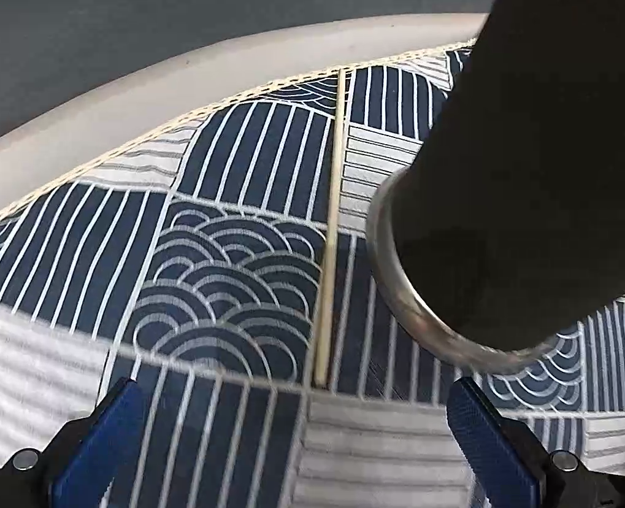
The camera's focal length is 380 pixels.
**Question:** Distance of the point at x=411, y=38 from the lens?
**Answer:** about 287 millimetres

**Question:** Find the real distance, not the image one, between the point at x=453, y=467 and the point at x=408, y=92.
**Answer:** about 222 millimetres

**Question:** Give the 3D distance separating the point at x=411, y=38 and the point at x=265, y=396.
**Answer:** about 307 millimetres

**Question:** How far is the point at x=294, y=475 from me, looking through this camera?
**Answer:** about 118 millimetres

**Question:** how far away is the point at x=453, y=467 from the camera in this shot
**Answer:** about 128 millimetres

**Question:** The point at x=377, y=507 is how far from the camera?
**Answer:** about 117 millimetres

